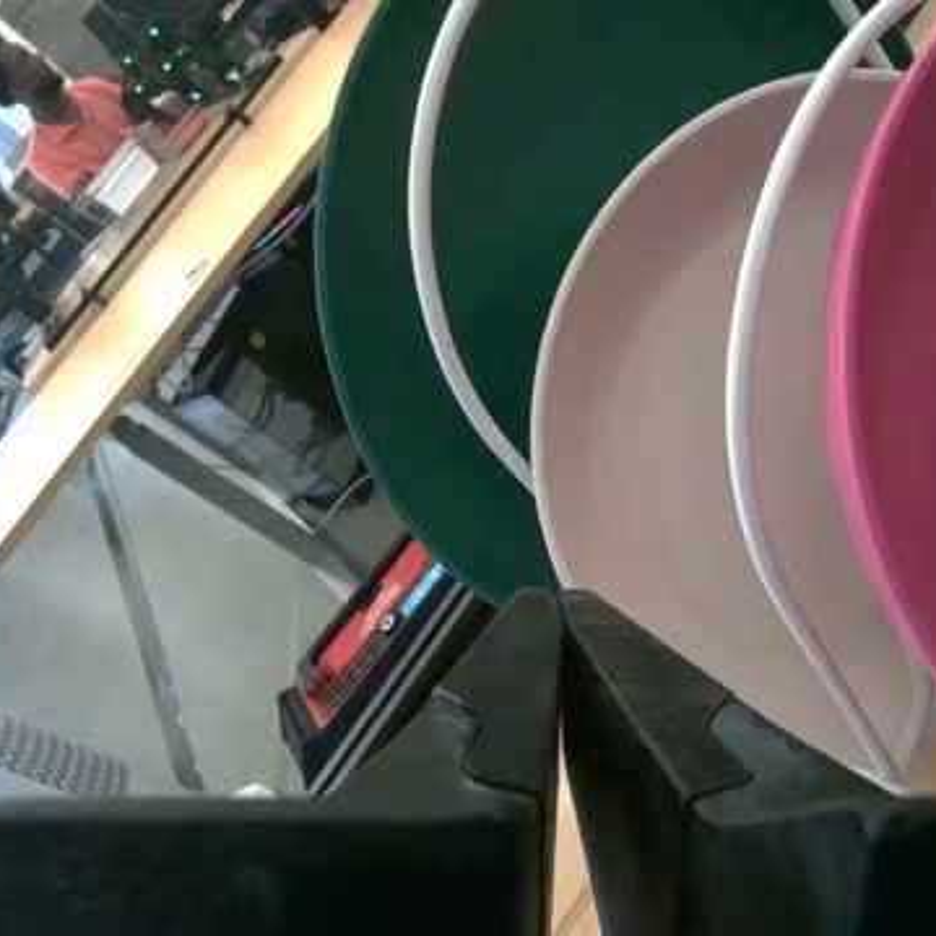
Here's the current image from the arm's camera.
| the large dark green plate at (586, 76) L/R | right |
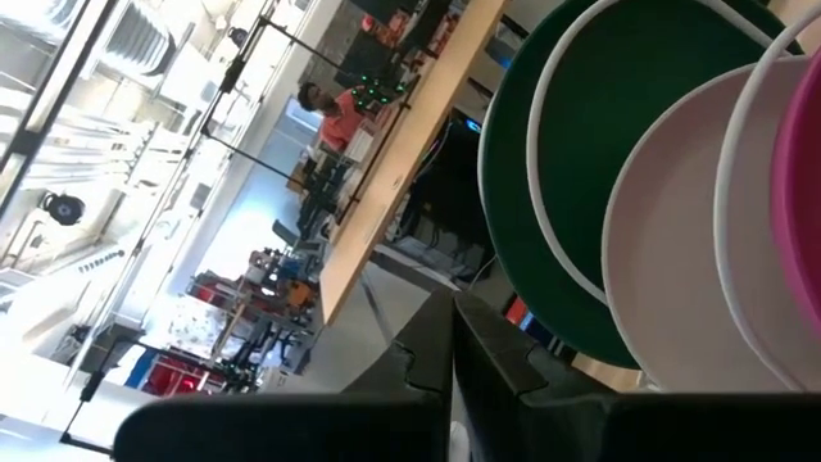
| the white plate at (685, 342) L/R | right |
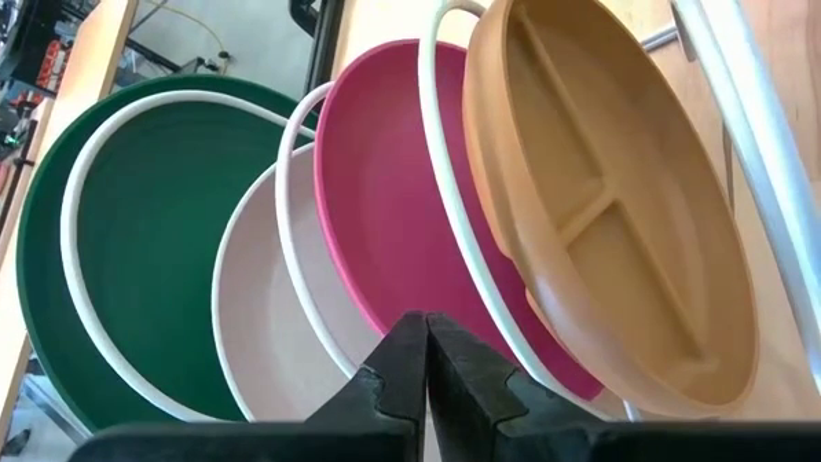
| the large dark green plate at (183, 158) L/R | left |
